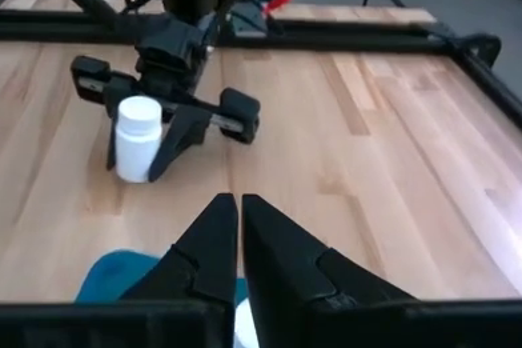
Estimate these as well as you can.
From the viewpoint of this photo, the round cap at 139,110 is 37 cm away.
The true width of the round cap at 139,110 is 4 cm.
